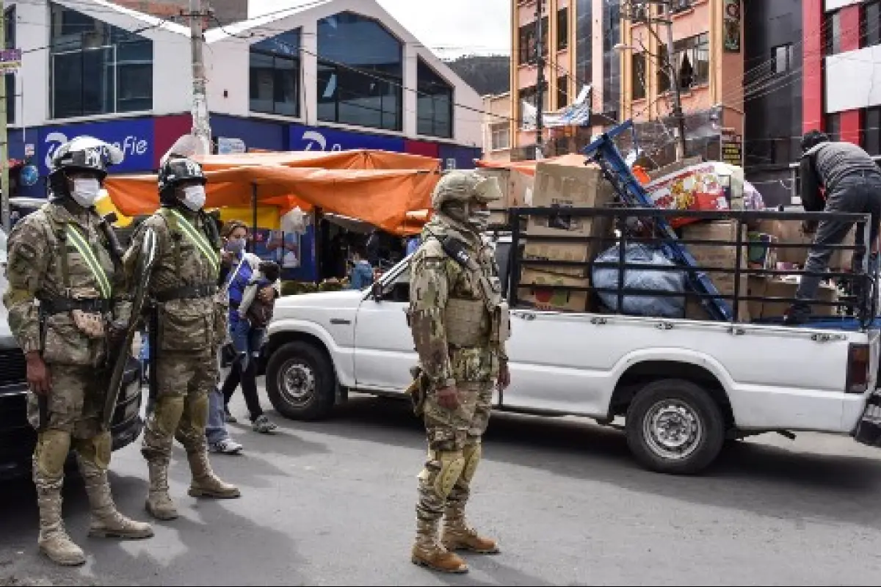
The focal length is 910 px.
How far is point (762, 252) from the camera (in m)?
6.95
